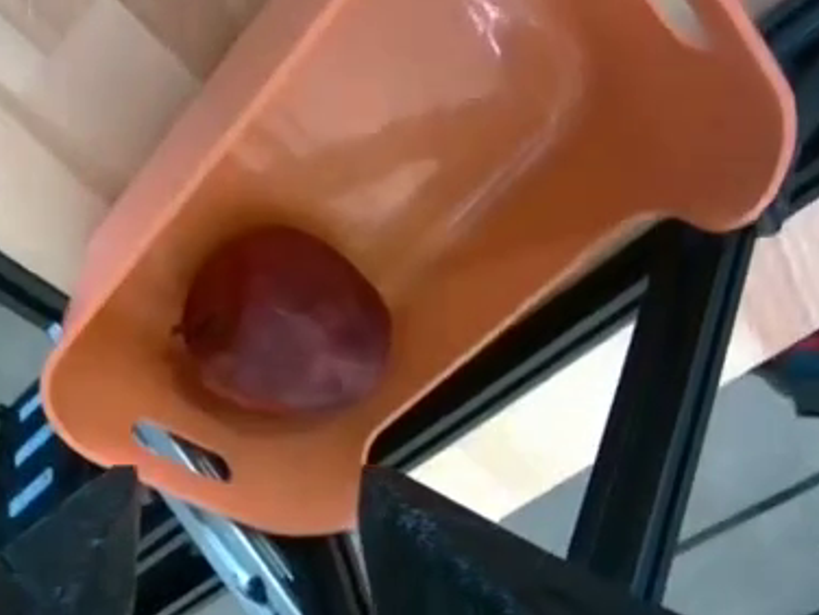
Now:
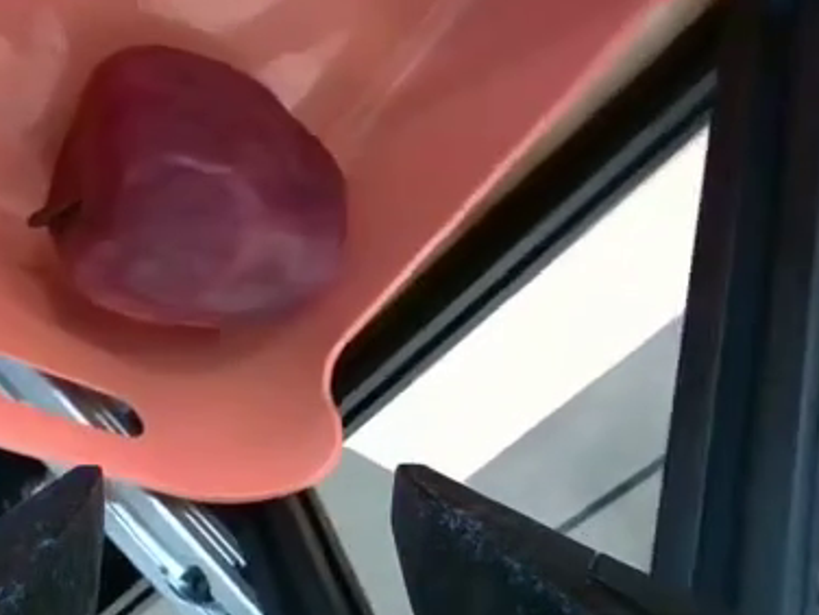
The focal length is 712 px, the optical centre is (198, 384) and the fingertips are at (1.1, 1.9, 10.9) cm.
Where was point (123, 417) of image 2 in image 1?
[219, 468]
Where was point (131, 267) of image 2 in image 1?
[240, 372]
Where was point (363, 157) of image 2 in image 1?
[406, 300]
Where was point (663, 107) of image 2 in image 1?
[620, 291]
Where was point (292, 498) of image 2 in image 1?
[331, 538]
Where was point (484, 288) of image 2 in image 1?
[481, 402]
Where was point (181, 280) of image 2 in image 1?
[271, 384]
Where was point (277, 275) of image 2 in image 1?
[335, 387]
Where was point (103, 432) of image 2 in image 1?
[205, 477]
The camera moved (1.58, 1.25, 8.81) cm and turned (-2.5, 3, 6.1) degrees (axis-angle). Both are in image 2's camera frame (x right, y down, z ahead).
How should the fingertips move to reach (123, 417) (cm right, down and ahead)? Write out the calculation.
In image 1: (219, 468)
Lens distortion: small
Without the rotation = (219, 468) rotated by (2.5, -3, -6.1) degrees = (189, 436)
Shift in x = 189 - 123 = 66 px
Pixels from centre = 189 - 198 = -9 px
Depth = (focal length * move right - pixels from centre * move ahead) / shift = (712 * 1.58 - (-9) * 8.81) / 66 = (1124.96 - (-79.29)) / 66 = 1204.25 / 66 = 18.2 cm
Right of the camera = (x - centre x) * depth / focal length = (123 - 198) * 18.2 / 712 = -1.9 cm
Down from the camera = (y - centre y) * depth / focal length = (417 - 384) * 18.2 / 712 = 0.8 cm
Offset = (right, down, depth) - fingertips = (-1.9, 0.8, 18.2) - (1.1, 1.9, 10.9) = (-3.0, -1.1, 7.3) cm
If I closed now, would that point be between the fingertips? no
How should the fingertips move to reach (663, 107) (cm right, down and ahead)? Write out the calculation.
In image 1: (620, 291)
Lens distortion: small
Without the rotation = (620, 291) rotated by (2.5, -3, -6.1) degrees = (561, 221)
Shift in y = 221 - 107 = 114 px
Pixels from centre = 221 - 384 = -163 px
Depth = (focal length * move down - pixels from centre * move ahead) / shift = (712 * 1.25 - (-163) * 8.81) / 114 = (890 - (-1436.03)) / 114 = 2326.03 / 114 = 20.4 cm
Right of the camera ≈ 13.5 cm
Down from the camera ≈ -8.0 cm
Offset = (right, down, depth) - fingertips = (13.5, -8.0, 20.4) - (1.1, 1.9, 10.9) = (12.4, -9.9, 9.5) cm
If I closed now, would that point be between the fingertips? no
